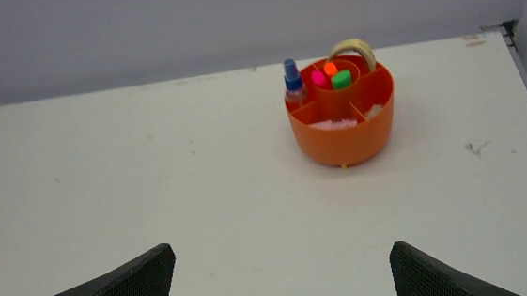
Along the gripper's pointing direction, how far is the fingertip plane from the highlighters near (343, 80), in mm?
325 mm
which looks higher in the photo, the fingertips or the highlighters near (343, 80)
the highlighters near (343, 80)
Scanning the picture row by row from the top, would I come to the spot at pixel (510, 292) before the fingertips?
no
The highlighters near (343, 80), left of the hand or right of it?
right
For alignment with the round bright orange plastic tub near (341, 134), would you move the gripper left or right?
right
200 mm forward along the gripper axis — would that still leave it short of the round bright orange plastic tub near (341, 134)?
yes
